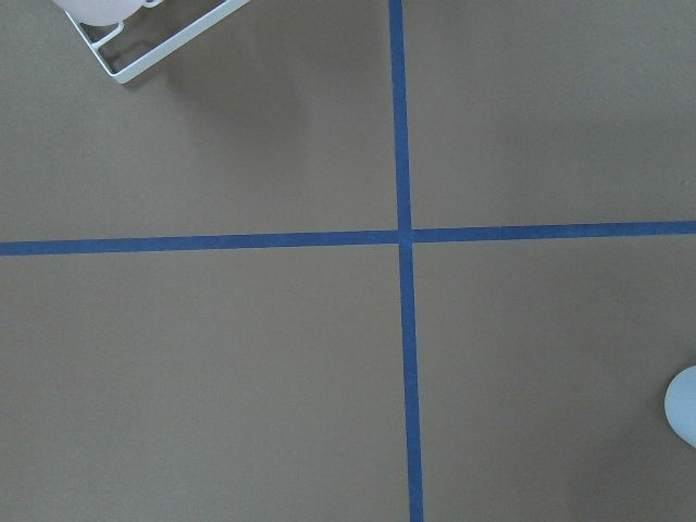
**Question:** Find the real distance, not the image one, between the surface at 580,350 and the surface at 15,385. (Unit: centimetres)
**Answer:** That's roughly 41.3 centimetres.

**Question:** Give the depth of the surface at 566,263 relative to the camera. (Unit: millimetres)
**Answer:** I'd estimate 369 millimetres.

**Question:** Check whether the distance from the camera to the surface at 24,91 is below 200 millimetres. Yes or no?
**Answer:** No

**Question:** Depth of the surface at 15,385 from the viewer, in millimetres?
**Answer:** It's about 369 millimetres away.

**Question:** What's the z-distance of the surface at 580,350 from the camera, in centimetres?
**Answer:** Its depth is about 36.7 centimetres.

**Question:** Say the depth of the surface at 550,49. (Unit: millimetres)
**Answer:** I'd estimate 373 millimetres.

